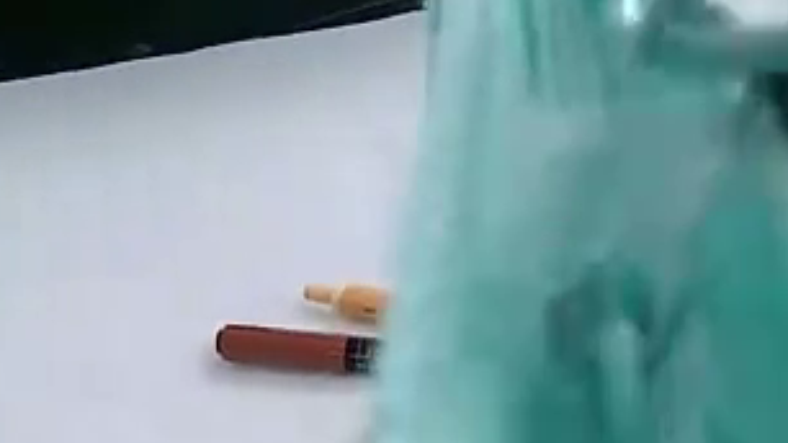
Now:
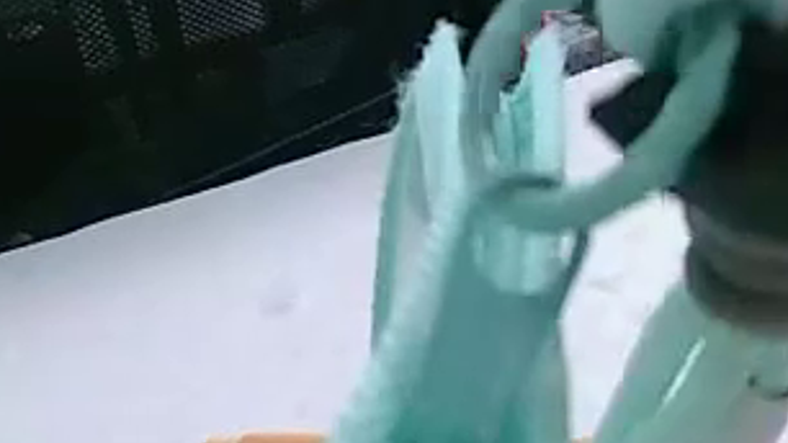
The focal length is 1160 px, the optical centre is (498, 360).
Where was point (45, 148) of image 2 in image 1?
out of view
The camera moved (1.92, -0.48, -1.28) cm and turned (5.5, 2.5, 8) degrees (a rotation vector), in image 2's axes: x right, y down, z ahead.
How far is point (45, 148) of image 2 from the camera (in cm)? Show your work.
Same point in image 1: out of view, so can't triangulate
Estimated depth ≈ 64.7 cm
